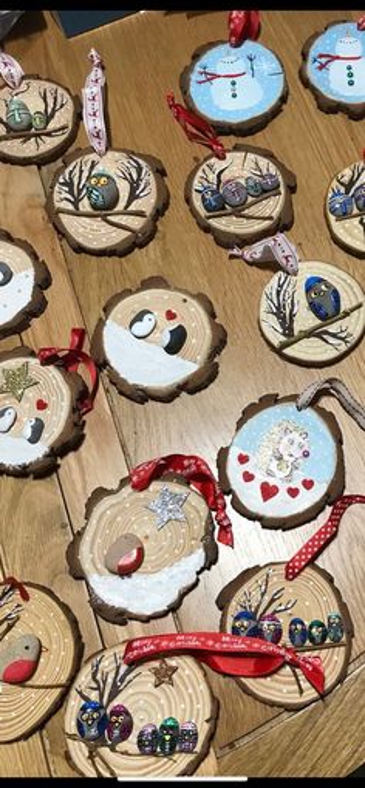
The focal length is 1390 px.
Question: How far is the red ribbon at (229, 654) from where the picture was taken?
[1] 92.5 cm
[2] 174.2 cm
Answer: 1

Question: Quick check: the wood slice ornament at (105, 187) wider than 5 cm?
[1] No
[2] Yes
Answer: 2

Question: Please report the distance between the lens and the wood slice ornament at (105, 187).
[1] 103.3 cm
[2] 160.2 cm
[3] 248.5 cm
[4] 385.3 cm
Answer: 1

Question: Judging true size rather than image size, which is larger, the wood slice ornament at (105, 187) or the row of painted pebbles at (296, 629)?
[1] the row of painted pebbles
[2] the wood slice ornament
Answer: 2

